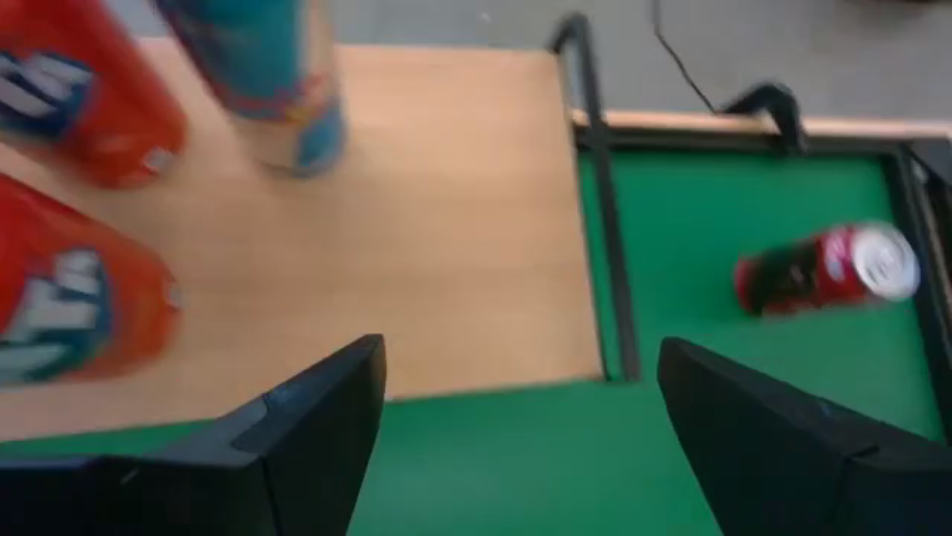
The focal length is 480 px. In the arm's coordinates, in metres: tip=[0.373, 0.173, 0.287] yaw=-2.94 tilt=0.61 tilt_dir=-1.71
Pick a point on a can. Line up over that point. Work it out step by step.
Can: at (256, 42)
Spot straight below the gripper: (436, 372)
Offset right in the image ~ -0.072 m
Offset up in the image ~ 0.092 m
Image right, in the arm's axes = (cos(yaw), sin(yaw)) = (cos(-2.94), sin(-2.94)) = (-0.980, -0.200)
Image up, in the arm's axes = (-sin(yaw), cos(yaw)) = (0.200, -0.980)
Move = offset right * image right + offset up * image up = -0.072 * (-0.980, -0.200) + 0.092 * (0.200, -0.980) = (0.089, -0.076) m
Goal = tip + move = (0.373, 0.173) + (0.089, -0.076) = (0.462, 0.097) m
Length of the move = sqrt(0.089**2 + (-0.076)**2) = 0.117 m
Lined up already (within 0.02 m)? 0.117 >= 0.02, so no
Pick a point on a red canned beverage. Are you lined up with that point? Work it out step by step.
Red canned beverage: at (851, 267)
Spot straight below the gripper: (436, 372)
Offset right in the image ~ 0.301 m
Offset up in the image ~ 0.075 m
Image right, in the arm's axes = (cos(yaw), sin(yaw)) = (cos(-2.94), sin(-2.94)) = (-0.980, -0.200)
Image up, in the arm's axes = (-sin(yaw), cos(yaw)) = (0.200, -0.980)
Move = offset right * image right + offset up * image up = 0.301 * (-0.980, -0.200) + 0.075 * (0.200, -0.980) = (-0.280, -0.134) m
Goal = tip + move = (0.373, 0.173) + (-0.280, -0.134) = (0.093, 0.039) m
Length of the move = sqrt((-0.280)**2 + (-0.134)**2) = 0.310 m
Lined up (within 0.02 m)? 0.310 >= 0.02, so no
